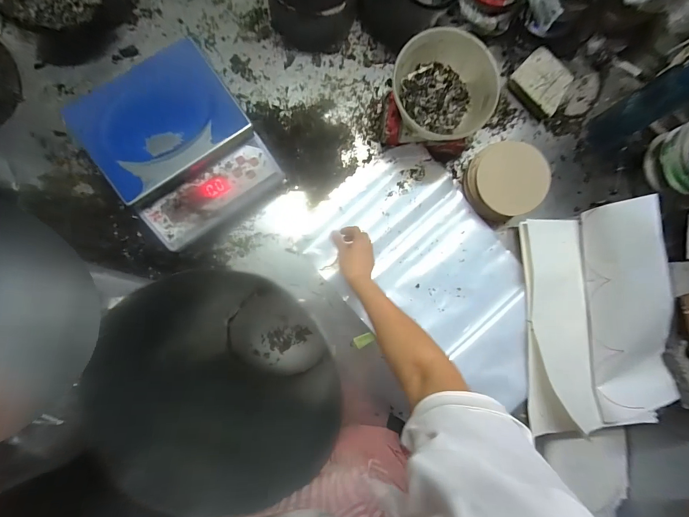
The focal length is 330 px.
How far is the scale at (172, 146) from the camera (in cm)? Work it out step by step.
Opposite edges: (123, 72), (224, 223)
True span ≈ 35.7 cm
Span in the image = √((224 - 123)² + (223 - 72)²) = 182 px
Distance = focal length · true span / span in the image = 330 · 35.7 / 182 = 64.7 cm
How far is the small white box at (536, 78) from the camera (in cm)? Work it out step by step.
Opposite edges: (521, 64), (561, 103)
True span ≈ 13.2 cm
Span in the image = √((561 - 521)² + (103 - 64)²) = 56 px
Distance = focal length · true span / span in the image = 330 · 13.2 / 56 = 77.8 cm
